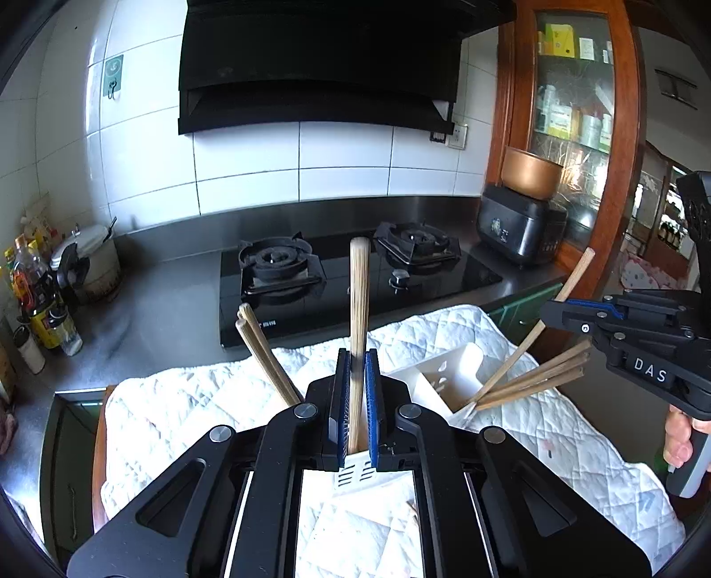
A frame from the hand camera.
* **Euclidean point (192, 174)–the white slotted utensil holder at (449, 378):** 83.2 centimeters.
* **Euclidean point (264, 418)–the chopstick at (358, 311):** 29.9 centimeters.
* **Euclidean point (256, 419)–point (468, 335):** 39.4 centimeters.
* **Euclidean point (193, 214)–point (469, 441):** 89.7 centimeters.
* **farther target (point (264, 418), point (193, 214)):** Point (193, 214).
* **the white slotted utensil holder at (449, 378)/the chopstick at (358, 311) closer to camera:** The chopstick.
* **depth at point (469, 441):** 7.0 centimeters.
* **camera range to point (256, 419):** 32.2 centimeters.
